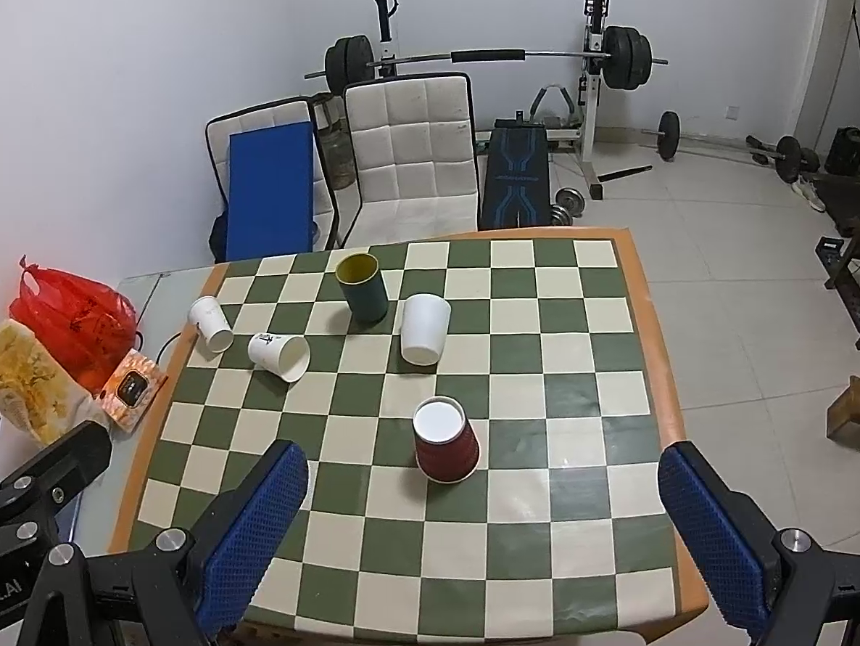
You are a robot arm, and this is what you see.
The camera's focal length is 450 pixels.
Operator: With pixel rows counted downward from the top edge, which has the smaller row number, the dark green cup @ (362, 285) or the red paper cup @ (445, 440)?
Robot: The dark green cup.
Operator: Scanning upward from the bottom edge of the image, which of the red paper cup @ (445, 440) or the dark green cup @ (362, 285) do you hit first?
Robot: The red paper cup.
